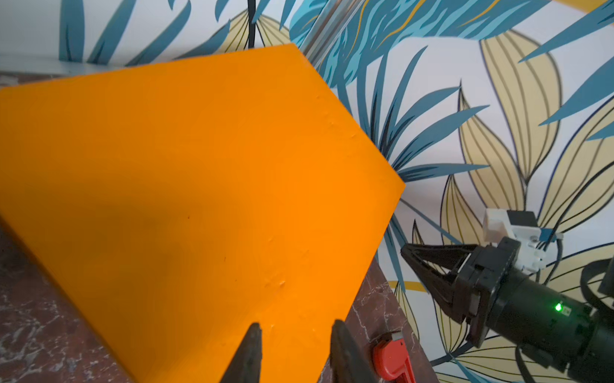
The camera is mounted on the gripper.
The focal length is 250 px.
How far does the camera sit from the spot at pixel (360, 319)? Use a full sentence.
From where the picture was taken, the spot at pixel (360, 319) is about 36.6 centimetres away.
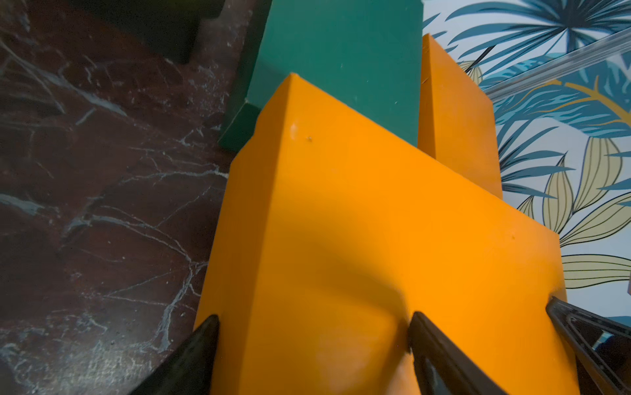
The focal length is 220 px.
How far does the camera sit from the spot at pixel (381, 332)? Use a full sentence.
From where the picture was taken, the spot at pixel (381, 332) is about 9.3 centimetres away.
